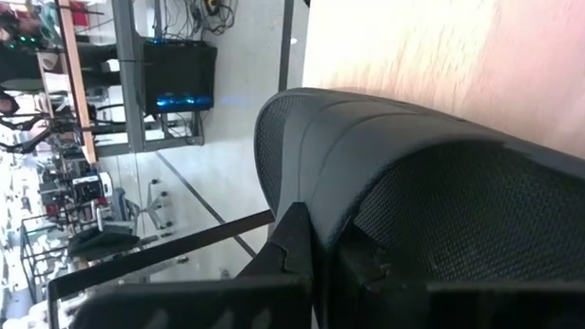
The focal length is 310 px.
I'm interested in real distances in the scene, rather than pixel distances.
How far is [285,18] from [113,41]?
129.1 centimetres

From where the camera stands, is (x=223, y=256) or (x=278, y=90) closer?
(x=278, y=90)

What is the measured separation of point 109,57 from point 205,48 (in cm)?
65.2

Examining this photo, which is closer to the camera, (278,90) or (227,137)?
(278,90)

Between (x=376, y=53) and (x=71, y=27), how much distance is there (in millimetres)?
2198

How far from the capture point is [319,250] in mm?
83

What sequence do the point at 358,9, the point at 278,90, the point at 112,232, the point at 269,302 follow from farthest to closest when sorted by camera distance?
the point at 112,232, the point at 278,90, the point at 358,9, the point at 269,302

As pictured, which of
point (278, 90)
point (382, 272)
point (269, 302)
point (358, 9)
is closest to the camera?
point (269, 302)

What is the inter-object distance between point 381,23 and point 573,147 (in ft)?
0.256

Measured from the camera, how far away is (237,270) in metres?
2.423

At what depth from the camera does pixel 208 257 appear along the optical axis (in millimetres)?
2848

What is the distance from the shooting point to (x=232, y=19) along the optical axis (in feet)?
6.127

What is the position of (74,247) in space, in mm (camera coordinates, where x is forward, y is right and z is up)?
(3070, -2211, -845)

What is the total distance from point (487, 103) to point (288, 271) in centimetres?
8.5

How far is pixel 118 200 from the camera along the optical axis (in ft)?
11.194

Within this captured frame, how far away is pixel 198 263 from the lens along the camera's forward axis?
307.9 cm

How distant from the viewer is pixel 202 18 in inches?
84.44

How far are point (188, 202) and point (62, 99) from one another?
1.323 m

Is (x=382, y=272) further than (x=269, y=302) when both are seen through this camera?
Yes

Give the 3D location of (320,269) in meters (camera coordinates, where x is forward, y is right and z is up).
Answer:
(0.082, 0.007, -0.028)

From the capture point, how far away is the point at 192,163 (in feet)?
8.976

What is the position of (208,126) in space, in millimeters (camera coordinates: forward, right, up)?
(2360, -643, 287)

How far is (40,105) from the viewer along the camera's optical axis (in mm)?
2122
